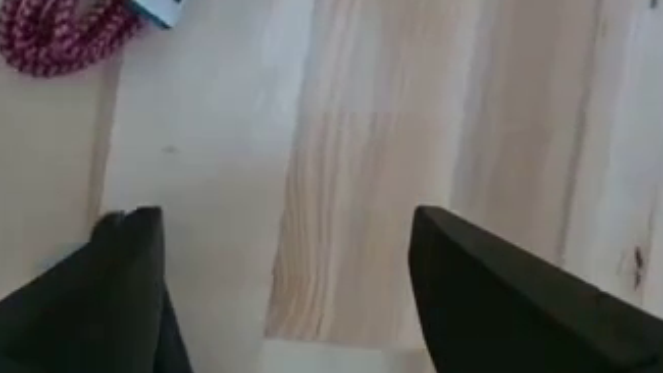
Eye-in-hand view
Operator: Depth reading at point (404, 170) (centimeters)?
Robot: approximately 16.8 centimeters
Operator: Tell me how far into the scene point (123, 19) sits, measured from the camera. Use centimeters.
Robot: approximately 13.1 centimeters
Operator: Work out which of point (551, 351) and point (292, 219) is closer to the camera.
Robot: point (551, 351)
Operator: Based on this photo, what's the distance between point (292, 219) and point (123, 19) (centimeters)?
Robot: approximately 6.3 centimeters
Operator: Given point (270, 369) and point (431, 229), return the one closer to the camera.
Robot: point (431, 229)
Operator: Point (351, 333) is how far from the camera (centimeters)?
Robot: approximately 16.9 centimeters
